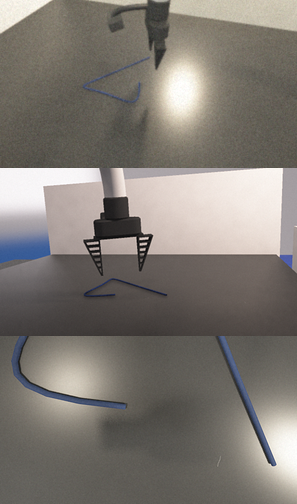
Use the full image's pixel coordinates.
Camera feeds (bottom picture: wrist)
Between the spot at (x=242, y=346) and the spot at (x=255, y=450), which is nearer the lens? -> The spot at (x=242, y=346)
Between the spot at (x=242, y=346) and the spot at (x=158, y=460), what's the distance? -> 101 mm
Which object lies further away from the lens, the spot at (x=142, y=493) or the spot at (x=10, y=386)? -> The spot at (x=142, y=493)
